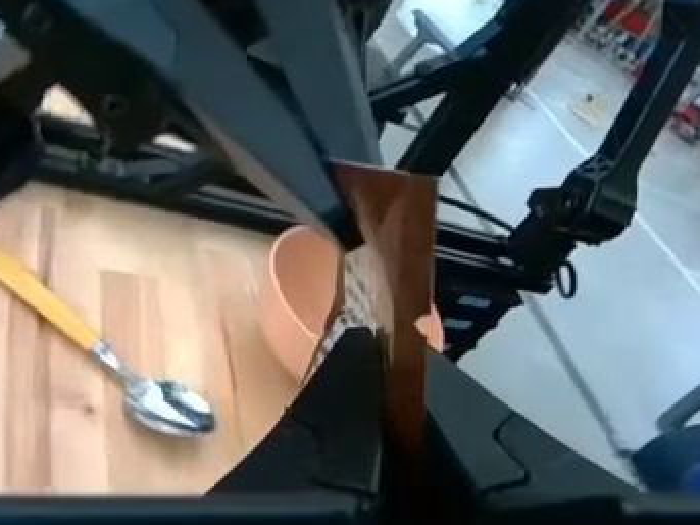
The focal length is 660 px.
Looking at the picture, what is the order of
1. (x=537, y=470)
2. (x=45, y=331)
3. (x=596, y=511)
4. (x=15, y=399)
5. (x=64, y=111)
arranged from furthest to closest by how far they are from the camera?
(x=64, y=111) → (x=45, y=331) → (x=15, y=399) → (x=537, y=470) → (x=596, y=511)

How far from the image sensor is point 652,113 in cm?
73.2

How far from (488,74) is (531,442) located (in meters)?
0.53

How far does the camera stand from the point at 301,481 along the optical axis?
61 mm

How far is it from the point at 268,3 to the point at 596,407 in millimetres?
2421

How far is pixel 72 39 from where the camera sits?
0.364 feet

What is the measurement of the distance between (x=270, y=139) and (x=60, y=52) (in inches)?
1.91

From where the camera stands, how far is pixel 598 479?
0.206 feet

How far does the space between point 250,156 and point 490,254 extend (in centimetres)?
72.6

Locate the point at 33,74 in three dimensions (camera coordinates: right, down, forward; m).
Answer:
(-0.068, -0.040, 0.137)

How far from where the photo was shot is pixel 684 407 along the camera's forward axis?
5.018ft

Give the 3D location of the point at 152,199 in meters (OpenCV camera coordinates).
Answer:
(-0.171, -0.055, 0.560)

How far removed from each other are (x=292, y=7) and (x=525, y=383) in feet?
7.28

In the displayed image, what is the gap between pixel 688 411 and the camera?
152.4 centimetres

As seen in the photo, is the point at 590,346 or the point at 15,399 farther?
the point at 590,346

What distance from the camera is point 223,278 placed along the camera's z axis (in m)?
0.55

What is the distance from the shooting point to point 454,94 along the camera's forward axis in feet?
1.88

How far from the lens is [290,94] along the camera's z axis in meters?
0.10

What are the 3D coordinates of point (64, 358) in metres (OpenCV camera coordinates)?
(-0.182, 0.061, 0.414)

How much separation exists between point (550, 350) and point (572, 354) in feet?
0.39

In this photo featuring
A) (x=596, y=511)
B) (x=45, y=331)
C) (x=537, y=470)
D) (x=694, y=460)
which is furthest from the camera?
(x=694, y=460)

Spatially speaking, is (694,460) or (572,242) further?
(694,460)

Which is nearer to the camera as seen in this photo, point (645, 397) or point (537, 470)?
point (537, 470)
